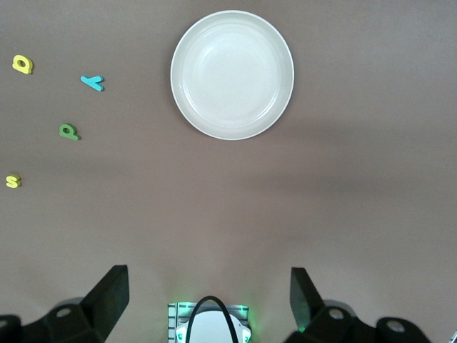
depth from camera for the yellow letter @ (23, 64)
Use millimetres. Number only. 443
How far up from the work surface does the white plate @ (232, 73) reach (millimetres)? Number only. 20
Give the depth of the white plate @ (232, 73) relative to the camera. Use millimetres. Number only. 456
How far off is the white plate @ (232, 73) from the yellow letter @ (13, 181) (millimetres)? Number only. 454
